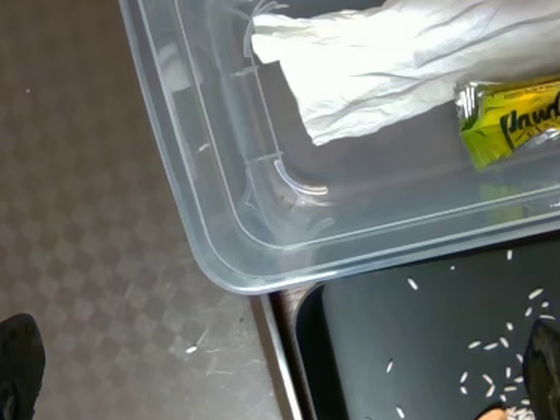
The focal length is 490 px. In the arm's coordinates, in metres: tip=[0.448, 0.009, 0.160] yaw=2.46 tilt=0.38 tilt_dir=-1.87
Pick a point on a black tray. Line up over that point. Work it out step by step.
Black tray: pixel (369, 321)
Going straight down, the gripper lands at: (307, 274)
Offset right in the picture ≈ 0.024 m
Offset up in the picture ≈ -0.052 m
Picture right, in the arm's axes = (cos(yaw), sin(yaw)) = (cos(2.46), sin(2.46)) = (-0.777, 0.630)
Picture up, in the arm's axes = (-sin(yaw), cos(yaw)) = (-0.630, -0.777)
Move = offset right × picture right + offset up × picture up = 0.024 × (-0.777, 0.630) + (-0.052) × (-0.630, -0.777) = (0.014, 0.056) m
New position = tip + move = (0.448, 0.009) + (0.014, 0.056) = (0.462, 0.065) m
Distance to move = √(0.014² + 0.056²) = 0.058 m
Lined up already (within 0.02 m)? 0.058 ≥ 0.02, so no
